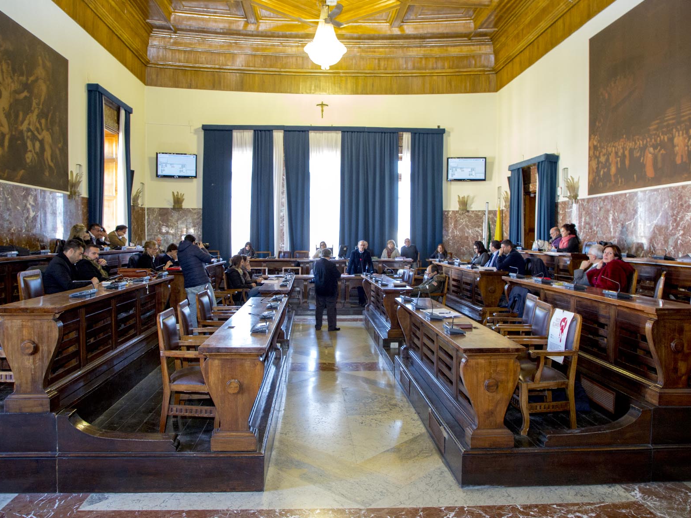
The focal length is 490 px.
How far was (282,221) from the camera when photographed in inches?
538

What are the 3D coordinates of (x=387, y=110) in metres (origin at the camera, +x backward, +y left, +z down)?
(-13.54, -1.15, -4.12)

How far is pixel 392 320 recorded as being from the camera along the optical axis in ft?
21.3

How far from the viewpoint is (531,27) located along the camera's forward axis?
11101 millimetres

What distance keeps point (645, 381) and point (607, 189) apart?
604 centimetres

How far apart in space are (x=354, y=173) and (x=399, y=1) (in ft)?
14.4

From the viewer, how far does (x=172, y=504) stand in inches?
113

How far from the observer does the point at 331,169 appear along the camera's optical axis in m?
13.6

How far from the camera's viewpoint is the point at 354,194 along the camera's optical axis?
44.4 ft

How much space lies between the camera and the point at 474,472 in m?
3.04

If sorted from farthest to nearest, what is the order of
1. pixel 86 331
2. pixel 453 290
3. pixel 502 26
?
1. pixel 502 26
2. pixel 453 290
3. pixel 86 331

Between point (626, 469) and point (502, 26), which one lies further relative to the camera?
point (502, 26)

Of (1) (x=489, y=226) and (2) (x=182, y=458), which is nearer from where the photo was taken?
(2) (x=182, y=458)

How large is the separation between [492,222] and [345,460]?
11150mm

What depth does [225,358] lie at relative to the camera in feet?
9.95

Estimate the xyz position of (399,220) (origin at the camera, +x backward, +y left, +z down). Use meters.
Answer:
(-13.88, -1.54, -1.10)

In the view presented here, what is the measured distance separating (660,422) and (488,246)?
33.7 ft

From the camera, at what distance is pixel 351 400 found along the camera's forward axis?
4.65 metres

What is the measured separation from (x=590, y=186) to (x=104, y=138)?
963 cm

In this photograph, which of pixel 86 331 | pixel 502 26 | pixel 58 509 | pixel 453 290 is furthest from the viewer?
pixel 502 26

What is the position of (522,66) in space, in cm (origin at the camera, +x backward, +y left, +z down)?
(-1182, -426, -462)

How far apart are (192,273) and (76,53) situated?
5573 mm
